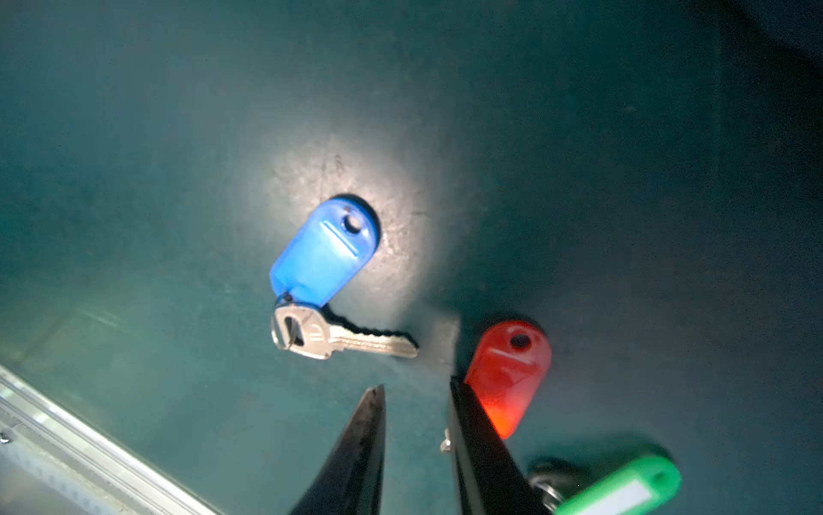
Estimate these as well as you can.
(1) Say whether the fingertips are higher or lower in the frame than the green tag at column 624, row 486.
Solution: higher
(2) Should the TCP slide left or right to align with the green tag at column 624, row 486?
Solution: right
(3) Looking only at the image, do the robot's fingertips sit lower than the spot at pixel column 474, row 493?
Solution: no
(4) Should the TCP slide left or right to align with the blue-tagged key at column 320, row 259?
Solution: left
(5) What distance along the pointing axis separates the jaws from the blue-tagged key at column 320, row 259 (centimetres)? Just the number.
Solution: 2.0
